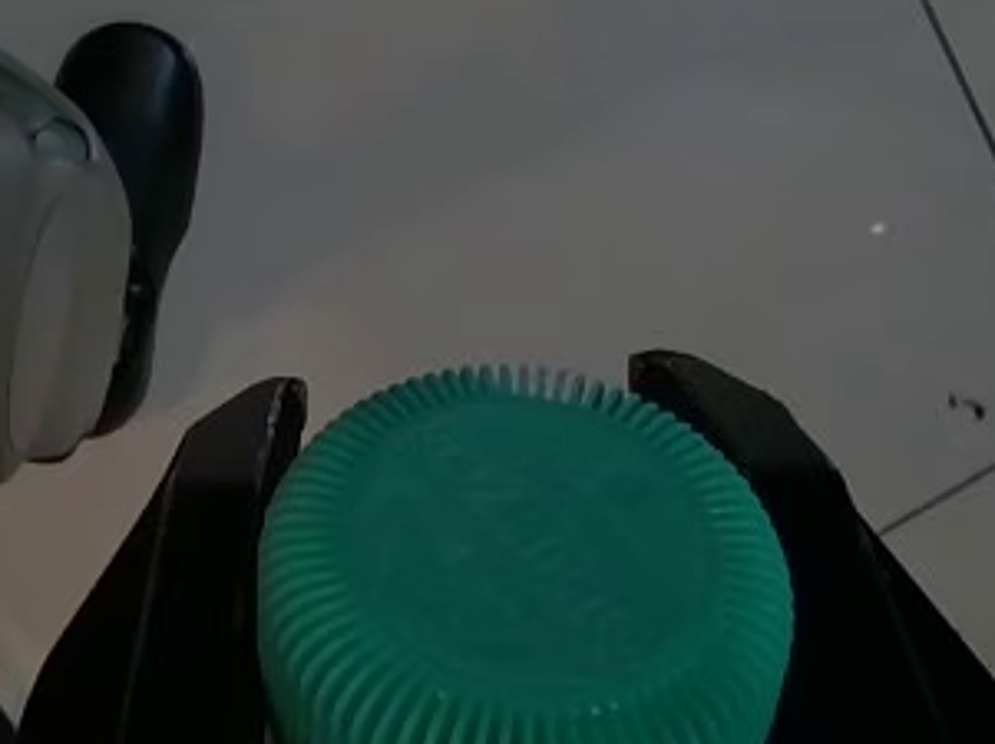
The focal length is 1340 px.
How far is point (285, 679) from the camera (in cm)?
6.6
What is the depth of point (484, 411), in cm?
7.6
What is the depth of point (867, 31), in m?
0.640
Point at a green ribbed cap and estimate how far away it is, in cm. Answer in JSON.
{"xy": [527, 606], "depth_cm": 6.6}
